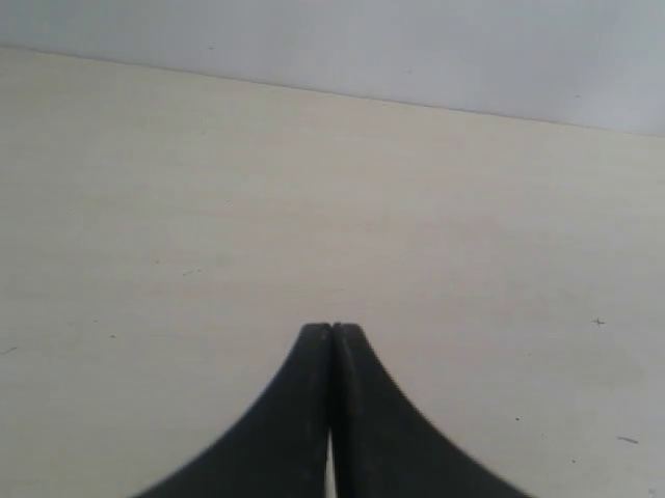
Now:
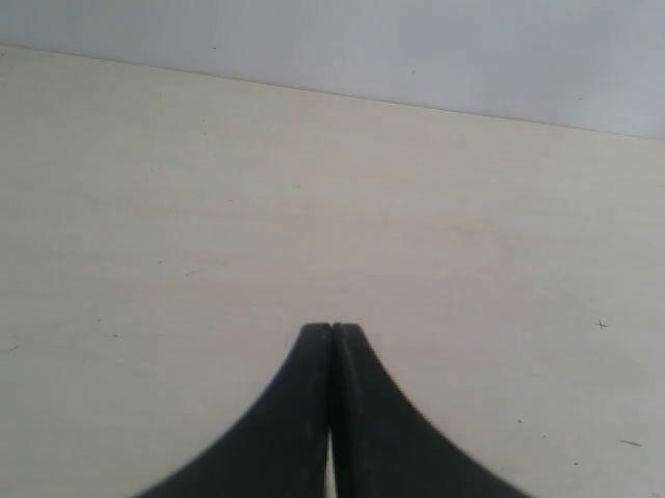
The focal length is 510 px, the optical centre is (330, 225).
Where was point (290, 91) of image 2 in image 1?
[288, 91]
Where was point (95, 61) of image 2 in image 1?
[92, 62]
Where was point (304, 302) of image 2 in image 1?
[303, 302]
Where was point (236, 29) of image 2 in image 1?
[233, 29]
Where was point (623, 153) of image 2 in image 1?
[622, 150]
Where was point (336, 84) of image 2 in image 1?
[334, 83]
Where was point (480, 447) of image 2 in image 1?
[478, 445]
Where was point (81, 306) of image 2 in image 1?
[80, 307]
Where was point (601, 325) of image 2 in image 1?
[598, 323]
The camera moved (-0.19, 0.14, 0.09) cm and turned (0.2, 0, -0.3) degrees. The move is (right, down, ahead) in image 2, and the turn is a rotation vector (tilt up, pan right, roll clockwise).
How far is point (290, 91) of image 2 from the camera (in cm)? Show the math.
Same point in image 1: (288, 91)
Lens distortion: small
Without the rotation = (288, 91) rotated by (-0.2, 0, 0.3) degrees = (289, 93)
Parallax in y = 93 − 91 = 2 px, too small to triangulate
Estimated depth ≈ 65.3 cm
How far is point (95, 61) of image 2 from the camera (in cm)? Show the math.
Same point in image 1: (92, 62)
Lens distortion: small
Without the rotation = (92, 62) rotated by (-0.2, 0, 0.3) degrees = (93, 63)
Parallax in x = 93 − 95 = -2 px, too small to triangulate
Estimated depth ≈ 61.5 cm
